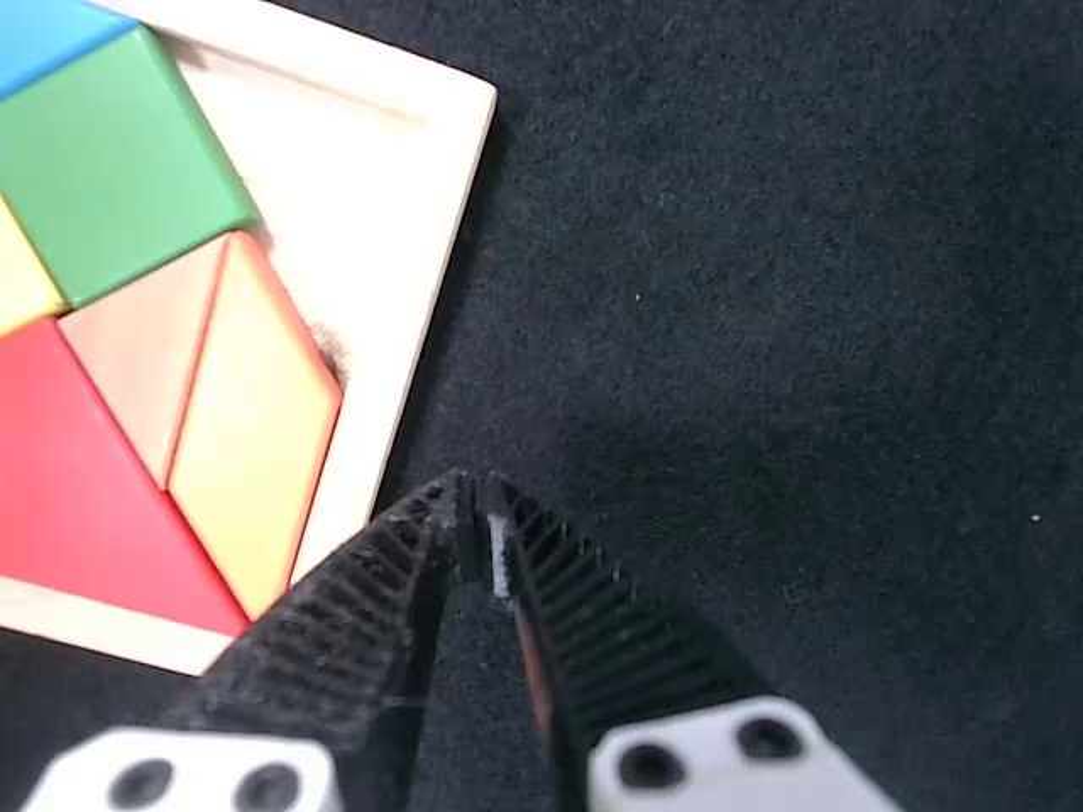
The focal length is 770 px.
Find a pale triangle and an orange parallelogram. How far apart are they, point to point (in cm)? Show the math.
Pale triangle: pixel (142, 349), depth ≈ 13.8 cm
Orange parallelogram: pixel (256, 423), depth ≈ 14.1 cm
Offset in the image plane ≈ 2.3 cm
Depth offset = 14.1 − 13.8 = 0.3 cm
Total distance = √(offset in the image plane² + depth offset²) = √(2.3² + 0.3²) = 2.3 cm
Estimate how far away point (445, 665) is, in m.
0.160
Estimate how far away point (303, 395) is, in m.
0.141
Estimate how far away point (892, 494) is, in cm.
16.2
